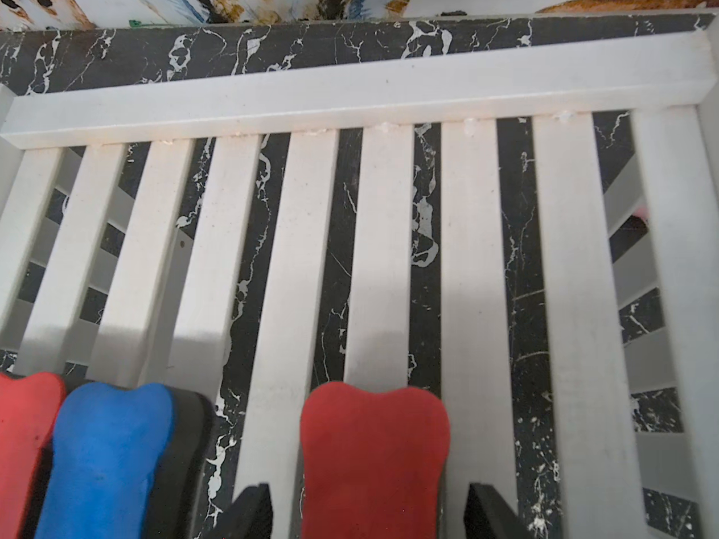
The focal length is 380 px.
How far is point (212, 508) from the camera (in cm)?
24.4
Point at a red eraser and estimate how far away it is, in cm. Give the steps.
Location: (374, 431)
Edge pixels: (302, 502), (437, 507)
Apparent size = sqrt((437 - 302)^2 + (507 - 502)^2) = 135 px
True size: about 3.2 cm
Depth = focal length * true size / apparent size = 380 * 3.2 / 135 = 9.0 cm
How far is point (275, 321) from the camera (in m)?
0.129
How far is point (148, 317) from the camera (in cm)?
14.0
